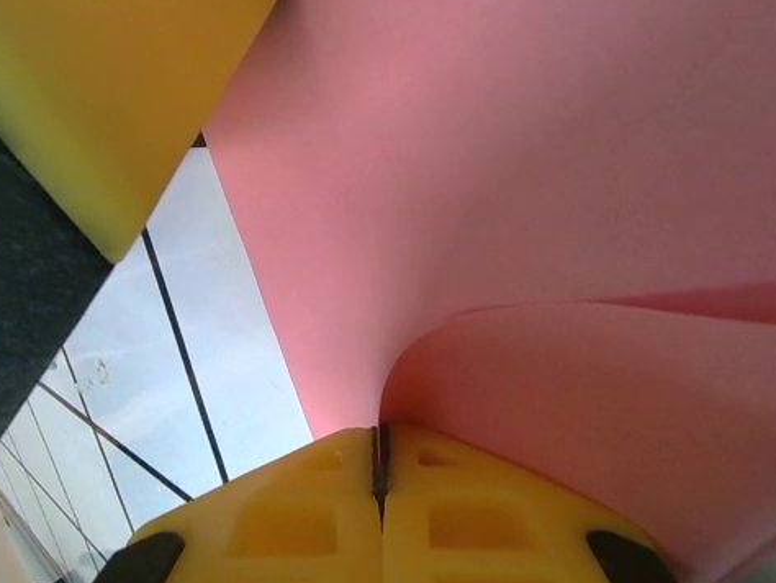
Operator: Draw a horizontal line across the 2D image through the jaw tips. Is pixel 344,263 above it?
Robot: yes
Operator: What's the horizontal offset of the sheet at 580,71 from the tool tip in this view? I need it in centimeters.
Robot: right 1.6 cm
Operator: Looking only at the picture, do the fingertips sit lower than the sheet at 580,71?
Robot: yes
